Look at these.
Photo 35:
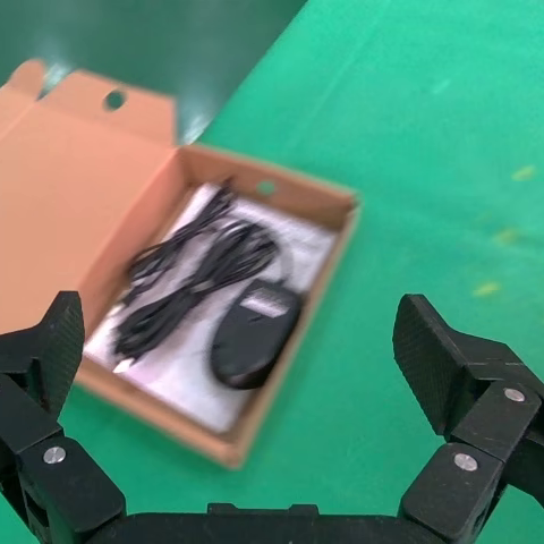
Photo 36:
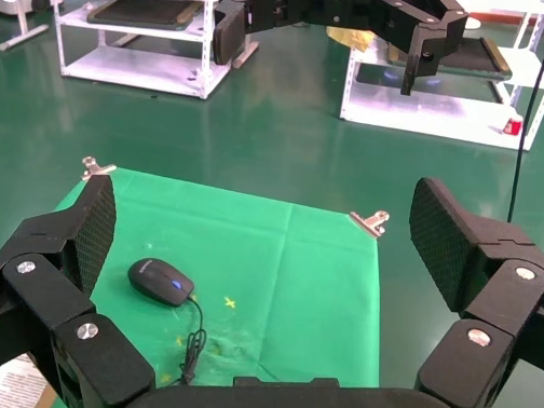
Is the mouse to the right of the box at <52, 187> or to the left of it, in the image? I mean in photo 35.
right
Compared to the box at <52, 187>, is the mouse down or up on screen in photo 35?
down
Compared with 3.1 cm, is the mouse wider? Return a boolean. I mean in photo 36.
true
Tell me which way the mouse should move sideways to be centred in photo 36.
right
